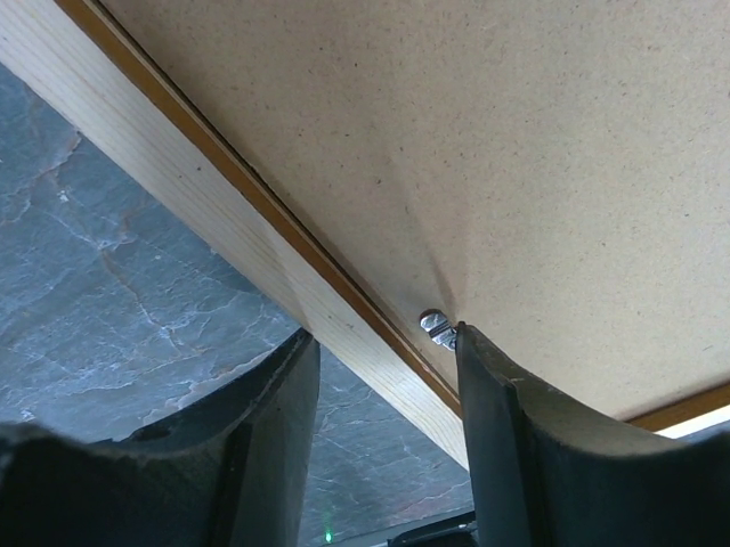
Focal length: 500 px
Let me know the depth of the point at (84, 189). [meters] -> about 0.12 metres
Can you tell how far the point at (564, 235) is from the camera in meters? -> about 0.15 metres
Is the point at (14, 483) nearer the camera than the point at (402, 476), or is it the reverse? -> the point at (14, 483)
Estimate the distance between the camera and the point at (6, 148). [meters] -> about 0.11 metres
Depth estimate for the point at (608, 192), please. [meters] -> about 0.14 metres
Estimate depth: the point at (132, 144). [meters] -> about 0.11 metres
